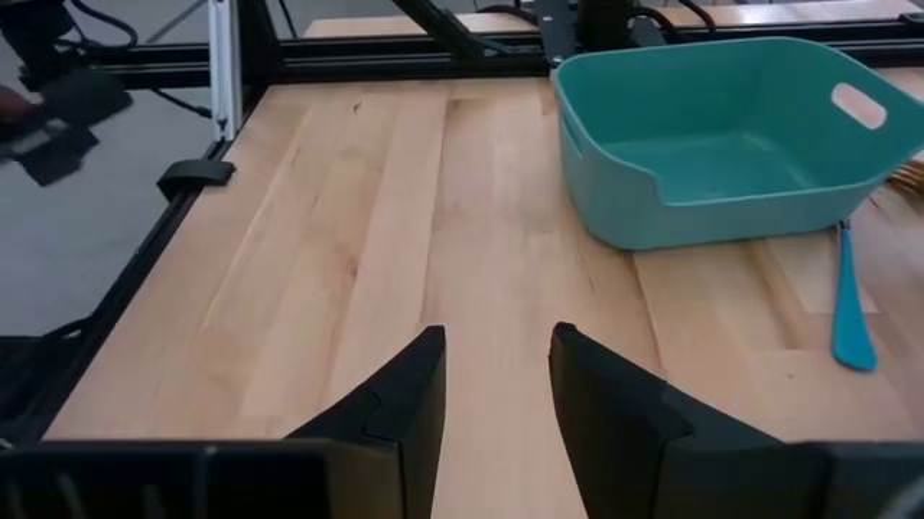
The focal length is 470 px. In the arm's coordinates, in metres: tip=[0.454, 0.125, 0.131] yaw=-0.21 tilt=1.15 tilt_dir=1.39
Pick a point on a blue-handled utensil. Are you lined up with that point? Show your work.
Blue-handled utensil: pixel (848, 300)
Spot straight below the gripper: below the image
Error right in the image ≈ 0.213 m
Error up in the image ≈ 0.116 m
Image right, in the arm's axes = (cos(yaw), sin(yaw)) = (cos(-0.21), sin(-0.21)) = (0.978, -0.208)
Image up, in the arm's axes = (-sin(yaw), cos(yaw)) = (0.208, 0.978)
Move = error right · image right + error up · image up = 0.213 · (0.978, -0.208) + 0.116 · (0.208, 0.978) = (0.232, 0.069) m
Goal = tip + move = (0.454, 0.125) + (0.232, 0.069) = (0.686, 0.194) m
Distance to move = √(0.232² + 0.069²) = 0.242 m
Lined up (within 0.02 m)? 0.242 ≥ 0.02, so no
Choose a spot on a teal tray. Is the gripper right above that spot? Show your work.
Teal tray: pixel (722, 130)
Spot straight below the gripper: below the image
Error right in the image ≈ 0.201 m
Error up in the image ≈ 0.288 m
Image right, in the arm's axes = (cos(yaw), sin(yaw)) = (cos(-0.21), sin(-0.21)) = (0.978, -0.208)
Image up, in the arm's axes = (-sin(yaw), cos(yaw)) = (0.208, 0.978)
Move = error right · image right + error up · image up = 0.201 · (0.978, -0.208) + 0.288 · (0.208, 0.978) = (0.256, 0.240) m
Goal = tip + move = (0.454, 0.125) + (0.256, 0.240) = (0.710, 0.365) m
Distance to move = √(0.256² + 0.240²) = 0.351 m
Lined up (within 0.02 m)? 0.351 ≥ 0.02, so no
